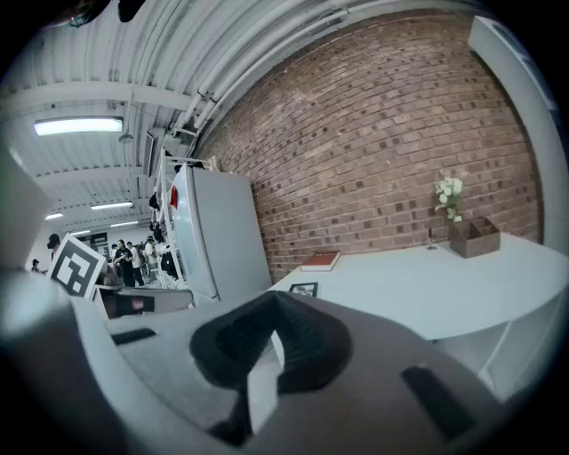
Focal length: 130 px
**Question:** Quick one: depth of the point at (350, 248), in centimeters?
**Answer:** approx. 75.6cm

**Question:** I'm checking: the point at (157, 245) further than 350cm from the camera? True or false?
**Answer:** false

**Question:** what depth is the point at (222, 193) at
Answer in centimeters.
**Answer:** approx. 87.5cm

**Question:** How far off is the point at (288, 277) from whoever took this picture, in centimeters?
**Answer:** approx. 65.4cm

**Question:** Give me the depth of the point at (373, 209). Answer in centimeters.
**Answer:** approx. 65.0cm

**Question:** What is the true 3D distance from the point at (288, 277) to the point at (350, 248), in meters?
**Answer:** approx. 0.423m

